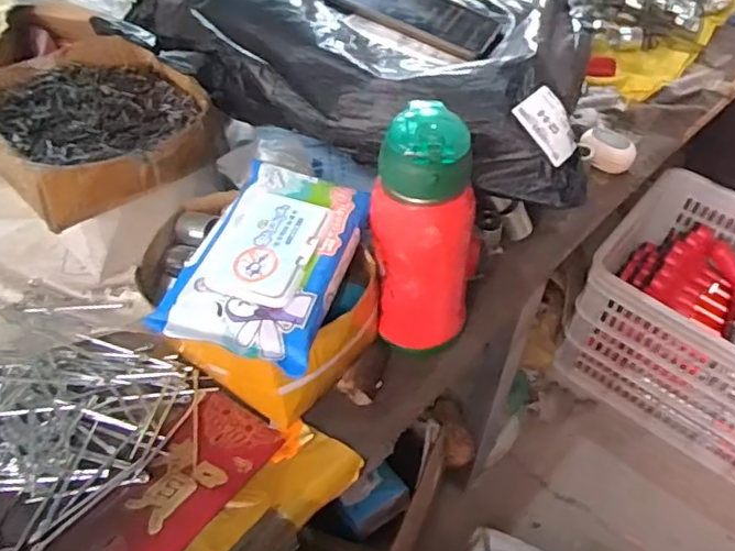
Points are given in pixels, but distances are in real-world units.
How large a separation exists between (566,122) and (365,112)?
0.164 m

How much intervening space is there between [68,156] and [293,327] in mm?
249

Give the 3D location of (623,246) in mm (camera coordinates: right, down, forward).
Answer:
(509, -56, 1253)

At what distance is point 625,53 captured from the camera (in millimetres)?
896

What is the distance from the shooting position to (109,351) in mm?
545

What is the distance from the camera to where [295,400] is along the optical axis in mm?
484

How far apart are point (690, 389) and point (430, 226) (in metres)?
0.826

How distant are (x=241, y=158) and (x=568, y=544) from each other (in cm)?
82.5

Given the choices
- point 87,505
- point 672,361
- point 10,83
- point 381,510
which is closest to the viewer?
point 87,505

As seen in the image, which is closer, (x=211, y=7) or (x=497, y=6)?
(x=211, y=7)

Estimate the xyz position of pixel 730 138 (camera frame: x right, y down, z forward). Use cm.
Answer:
(68.7, -26.0, 119.9)

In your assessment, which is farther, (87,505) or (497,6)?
(497,6)

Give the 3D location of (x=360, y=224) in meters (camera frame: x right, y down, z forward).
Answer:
(-0.005, -0.038, 0.489)

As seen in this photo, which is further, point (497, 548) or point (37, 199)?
point (497, 548)

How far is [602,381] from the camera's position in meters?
1.181

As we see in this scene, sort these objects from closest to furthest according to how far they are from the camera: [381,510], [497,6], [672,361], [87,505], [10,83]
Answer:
[87,505]
[10,83]
[497,6]
[381,510]
[672,361]

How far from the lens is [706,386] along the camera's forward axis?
3.402 feet

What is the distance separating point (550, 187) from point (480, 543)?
626 millimetres

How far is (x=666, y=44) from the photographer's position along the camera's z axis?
0.920m

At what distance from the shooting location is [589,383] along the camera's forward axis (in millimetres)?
1202

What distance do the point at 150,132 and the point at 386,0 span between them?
10.13 inches

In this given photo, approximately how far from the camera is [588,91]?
81.4cm

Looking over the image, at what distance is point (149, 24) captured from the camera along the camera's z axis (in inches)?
24.35
